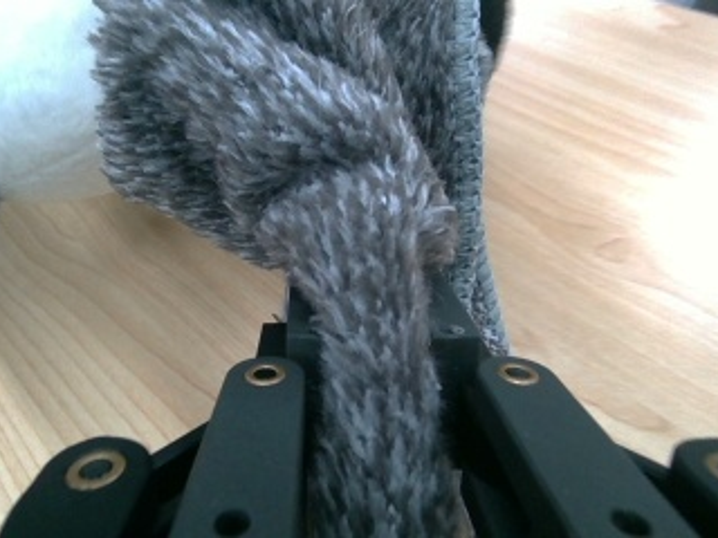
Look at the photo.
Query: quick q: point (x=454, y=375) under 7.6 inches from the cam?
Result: yes
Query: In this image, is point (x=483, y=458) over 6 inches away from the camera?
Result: no
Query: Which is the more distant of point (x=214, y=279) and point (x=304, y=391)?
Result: point (x=214, y=279)
